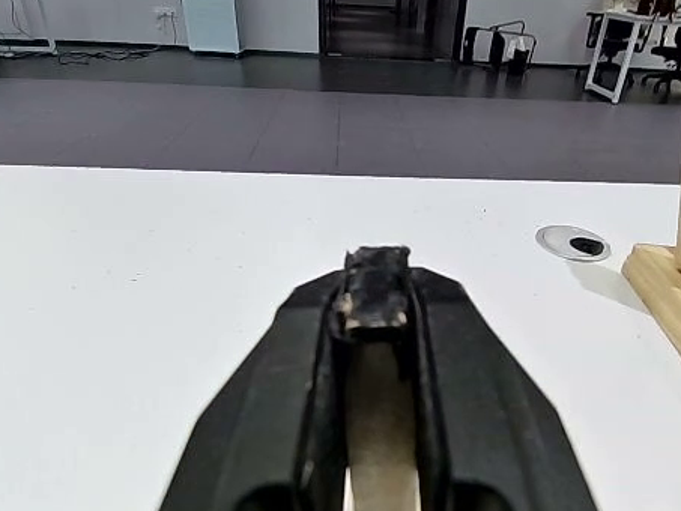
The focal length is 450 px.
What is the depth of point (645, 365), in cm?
25.5
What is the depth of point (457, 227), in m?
0.390
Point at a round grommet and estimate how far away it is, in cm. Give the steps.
Location: (569, 242)
Edge pixels: (535, 236), (609, 251)
Size in pixels = √((609 - 535)² + (251 - 236)²) = 76 px
True size ≈ 6.0 cm
Distance = focal length × true size / size in pixels = 450 × 6.0 / 76 = 35.5 cm
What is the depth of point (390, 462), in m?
0.080
